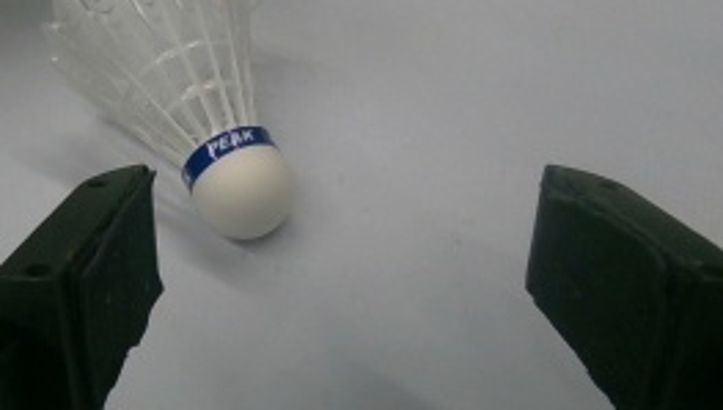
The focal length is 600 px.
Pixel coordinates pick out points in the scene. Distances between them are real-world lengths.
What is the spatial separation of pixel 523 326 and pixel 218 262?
7.5cm

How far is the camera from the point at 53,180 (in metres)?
0.17

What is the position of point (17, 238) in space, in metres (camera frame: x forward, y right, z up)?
(0.159, -0.097, -0.009)

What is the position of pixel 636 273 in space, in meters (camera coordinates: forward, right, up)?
(0.080, 0.034, -0.009)

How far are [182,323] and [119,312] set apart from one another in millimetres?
65

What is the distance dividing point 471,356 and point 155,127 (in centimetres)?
9.5

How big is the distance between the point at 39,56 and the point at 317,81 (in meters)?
0.11

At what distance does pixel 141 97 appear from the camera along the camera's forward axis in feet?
0.50

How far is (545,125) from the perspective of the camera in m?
0.18

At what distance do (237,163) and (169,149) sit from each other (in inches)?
0.93

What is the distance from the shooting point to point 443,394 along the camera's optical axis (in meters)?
0.13

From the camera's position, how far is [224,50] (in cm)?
15.4

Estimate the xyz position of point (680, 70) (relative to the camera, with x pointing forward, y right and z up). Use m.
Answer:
(0.195, 0.098, 0.042)

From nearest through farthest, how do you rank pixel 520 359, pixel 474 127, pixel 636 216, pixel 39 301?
pixel 39 301
pixel 636 216
pixel 520 359
pixel 474 127

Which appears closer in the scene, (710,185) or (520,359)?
(520,359)

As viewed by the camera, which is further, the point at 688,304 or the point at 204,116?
the point at 204,116

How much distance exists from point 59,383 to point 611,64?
0.608 feet

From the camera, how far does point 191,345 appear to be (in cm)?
13.8

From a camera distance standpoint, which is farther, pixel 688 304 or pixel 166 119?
pixel 166 119

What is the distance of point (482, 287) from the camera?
14.6 centimetres

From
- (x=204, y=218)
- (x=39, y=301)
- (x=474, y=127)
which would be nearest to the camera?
(x=39, y=301)

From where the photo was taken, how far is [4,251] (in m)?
0.15

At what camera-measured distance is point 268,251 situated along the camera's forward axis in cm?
15.4
